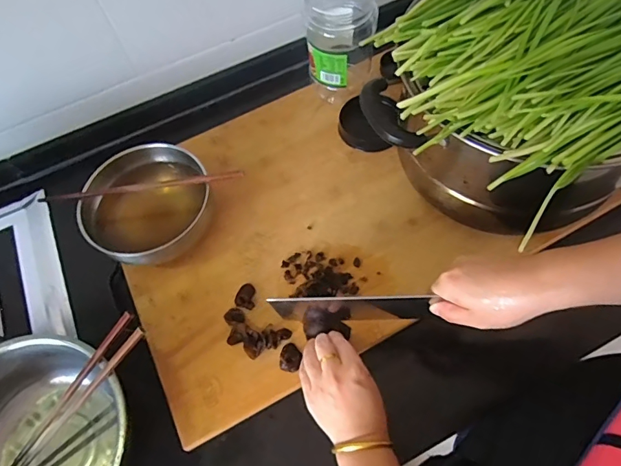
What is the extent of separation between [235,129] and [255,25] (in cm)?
16.3

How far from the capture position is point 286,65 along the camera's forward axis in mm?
696

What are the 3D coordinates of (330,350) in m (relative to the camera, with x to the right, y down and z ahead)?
(0.020, 0.116, 0.427)

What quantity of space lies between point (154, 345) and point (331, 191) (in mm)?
290

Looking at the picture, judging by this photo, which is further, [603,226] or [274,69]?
[274,69]

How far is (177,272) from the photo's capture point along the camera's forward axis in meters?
0.537

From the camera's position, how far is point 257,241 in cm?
54.8

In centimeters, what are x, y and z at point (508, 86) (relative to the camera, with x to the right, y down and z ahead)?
(16.2, -12.0, 35.5)

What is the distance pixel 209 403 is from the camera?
465mm

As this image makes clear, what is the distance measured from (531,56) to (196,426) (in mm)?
474

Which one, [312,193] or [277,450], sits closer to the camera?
[277,450]

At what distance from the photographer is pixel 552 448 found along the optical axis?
0.421 metres

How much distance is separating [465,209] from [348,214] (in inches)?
5.75

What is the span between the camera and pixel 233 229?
0.558 m

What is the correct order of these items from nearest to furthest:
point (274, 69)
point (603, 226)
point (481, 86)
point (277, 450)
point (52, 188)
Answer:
point (481, 86)
point (277, 450)
point (603, 226)
point (52, 188)
point (274, 69)

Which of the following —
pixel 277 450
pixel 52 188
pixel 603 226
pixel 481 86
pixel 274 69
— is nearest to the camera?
pixel 481 86

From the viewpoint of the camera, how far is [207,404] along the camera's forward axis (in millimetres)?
465

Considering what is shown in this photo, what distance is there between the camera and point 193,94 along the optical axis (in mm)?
683

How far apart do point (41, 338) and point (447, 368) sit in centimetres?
48.3

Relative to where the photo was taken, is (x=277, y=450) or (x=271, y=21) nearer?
(x=277, y=450)

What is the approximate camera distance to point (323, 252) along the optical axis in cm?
53.4

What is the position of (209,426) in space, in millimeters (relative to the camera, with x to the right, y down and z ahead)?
(-107, 204, 456)

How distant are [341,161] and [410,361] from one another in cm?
28.8
